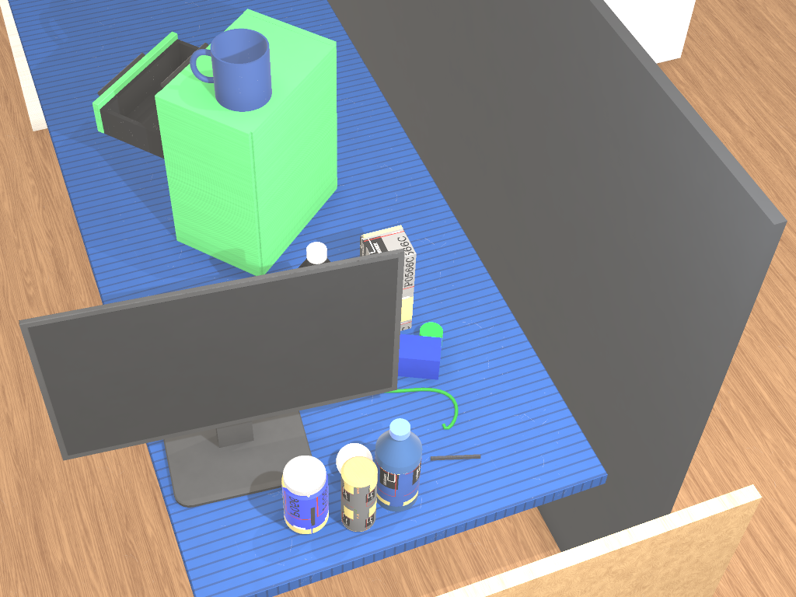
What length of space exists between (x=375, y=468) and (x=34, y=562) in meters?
1.14

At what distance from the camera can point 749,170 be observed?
3409 millimetres

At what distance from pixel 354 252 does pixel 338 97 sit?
433 millimetres

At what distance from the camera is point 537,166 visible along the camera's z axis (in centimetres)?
217.6

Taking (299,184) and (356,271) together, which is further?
(299,184)

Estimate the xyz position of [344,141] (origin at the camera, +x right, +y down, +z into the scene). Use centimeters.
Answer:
(-10.5, -31.0, 238.2)

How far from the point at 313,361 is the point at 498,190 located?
0.76 meters

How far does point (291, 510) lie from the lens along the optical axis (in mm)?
1763

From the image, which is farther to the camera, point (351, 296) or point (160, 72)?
point (160, 72)

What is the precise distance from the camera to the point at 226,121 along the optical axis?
6.236 feet

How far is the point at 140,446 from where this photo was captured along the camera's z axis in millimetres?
2739

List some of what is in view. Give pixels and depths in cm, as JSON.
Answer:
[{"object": "monitor", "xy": [221, 369], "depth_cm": 173.0}, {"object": "block", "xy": [419, 357], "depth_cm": 197.3}]

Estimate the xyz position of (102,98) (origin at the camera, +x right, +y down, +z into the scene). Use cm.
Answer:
(-50.9, -34.5, 207.4)

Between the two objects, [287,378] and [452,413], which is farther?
[452,413]

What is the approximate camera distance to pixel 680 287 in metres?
1.80

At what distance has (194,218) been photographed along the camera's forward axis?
211.5 centimetres

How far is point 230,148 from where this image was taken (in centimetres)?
193.0

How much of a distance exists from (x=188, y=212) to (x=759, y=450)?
1473 millimetres
